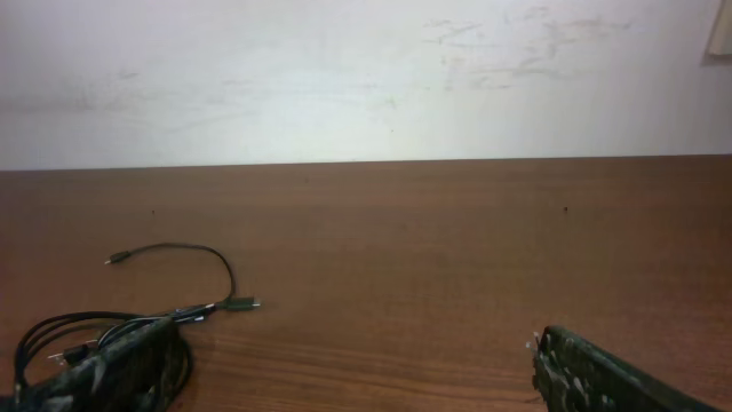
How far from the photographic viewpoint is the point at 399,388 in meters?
0.27

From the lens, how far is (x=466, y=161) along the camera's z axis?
0.60 metres

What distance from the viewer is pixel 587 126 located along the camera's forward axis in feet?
1.83

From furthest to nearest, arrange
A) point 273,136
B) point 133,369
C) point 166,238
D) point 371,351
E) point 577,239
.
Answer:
point 273,136, point 166,238, point 577,239, point 371,351, point 133,369

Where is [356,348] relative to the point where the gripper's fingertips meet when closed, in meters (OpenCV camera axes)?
(-0.005, 0.082, 0.207)

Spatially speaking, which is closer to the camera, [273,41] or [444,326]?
[444,326]

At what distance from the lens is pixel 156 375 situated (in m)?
0.08

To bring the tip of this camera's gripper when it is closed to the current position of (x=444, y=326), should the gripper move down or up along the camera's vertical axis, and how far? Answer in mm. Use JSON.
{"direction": "down", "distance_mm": 68}

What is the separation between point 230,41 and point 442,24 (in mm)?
327

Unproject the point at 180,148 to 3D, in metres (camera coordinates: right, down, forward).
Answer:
(-0.346, -0.108, 0.700)

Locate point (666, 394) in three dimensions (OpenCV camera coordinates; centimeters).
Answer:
(5.0, 3.1, 6.1)

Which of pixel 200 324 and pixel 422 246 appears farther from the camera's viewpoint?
pixel 422 246

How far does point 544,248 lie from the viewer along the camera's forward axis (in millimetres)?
387

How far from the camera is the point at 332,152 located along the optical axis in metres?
0.65

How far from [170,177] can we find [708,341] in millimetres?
735

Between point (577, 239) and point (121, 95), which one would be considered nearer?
point (577, 239)

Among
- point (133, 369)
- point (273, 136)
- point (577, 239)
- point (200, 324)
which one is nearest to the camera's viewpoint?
point (133, 369)

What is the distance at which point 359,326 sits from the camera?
12.67 inches

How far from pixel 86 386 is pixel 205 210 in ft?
1.69

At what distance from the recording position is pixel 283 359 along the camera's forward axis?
0.984 feet

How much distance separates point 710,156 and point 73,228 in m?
0.93

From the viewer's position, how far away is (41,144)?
75.1 cm

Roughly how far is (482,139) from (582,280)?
1.011ft

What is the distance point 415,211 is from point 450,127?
7.37 inches

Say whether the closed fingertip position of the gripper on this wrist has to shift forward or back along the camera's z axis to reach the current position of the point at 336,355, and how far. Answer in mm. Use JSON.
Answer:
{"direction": "forward", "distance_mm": 203}

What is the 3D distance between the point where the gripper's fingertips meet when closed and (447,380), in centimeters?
20.8

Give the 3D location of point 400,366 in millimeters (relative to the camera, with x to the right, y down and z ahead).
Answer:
(29, 124, 283)
